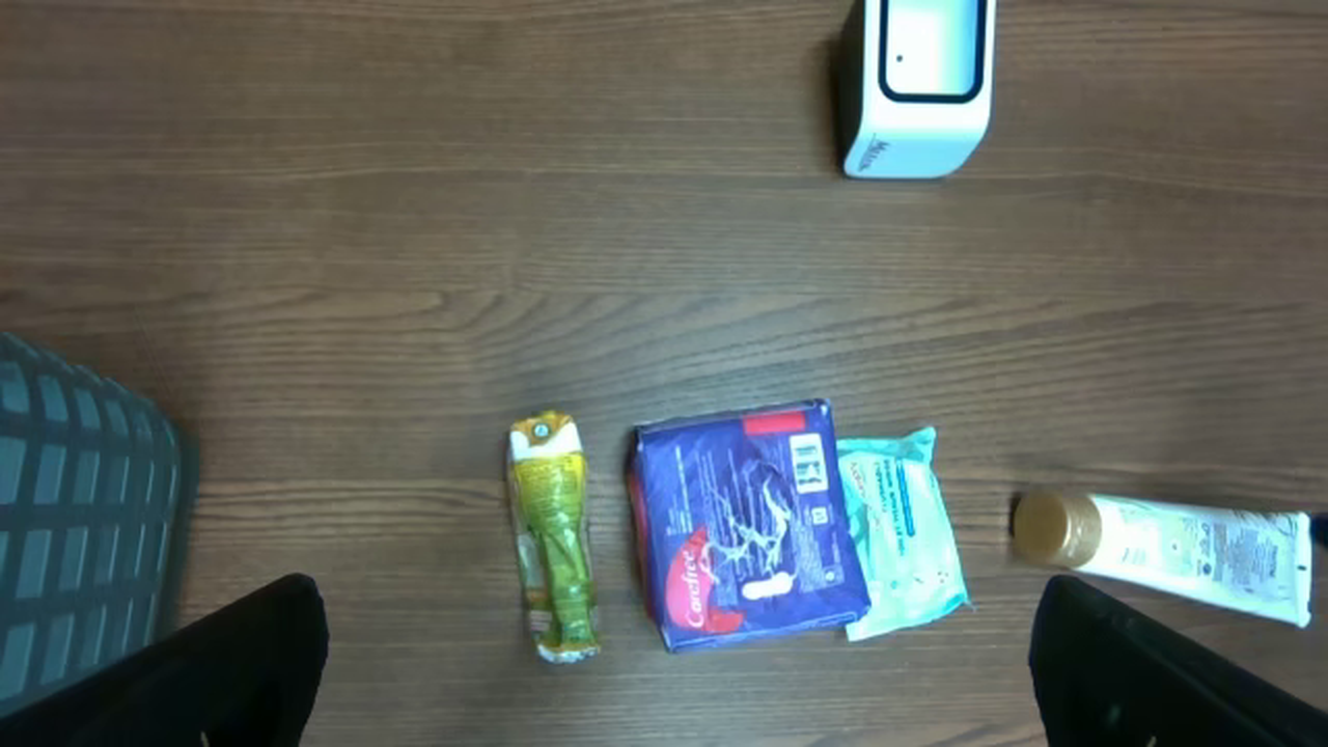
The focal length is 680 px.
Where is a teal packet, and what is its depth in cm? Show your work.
Position in the image: (901, 532)
Edge pixels: (882, 440), (909, 625)
Apparent span = √((909 - 882)² + (625 - 440)²) = 187 px
True span ≈ 11.4 cm
Depth = focal length · true span / apparent span = 680 · 11.4 / 187 = 41.5 cm
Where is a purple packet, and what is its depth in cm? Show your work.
Position in the image: (750, 557)
Edge pixels: (727, 414), (763, 635)
Apparent span = √((763 - 727)² + (635 - 414)²) = 224 px
True span ≈ 12.5 cm
Depth = focal length · true span / apparent span = 680 · 12.5 / 224 = 37.9 cm
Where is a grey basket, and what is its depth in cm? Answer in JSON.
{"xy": [98, 476], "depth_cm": 31.3}
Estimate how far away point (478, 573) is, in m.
0.42
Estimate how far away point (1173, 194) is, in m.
0.52
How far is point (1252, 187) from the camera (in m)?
0.53
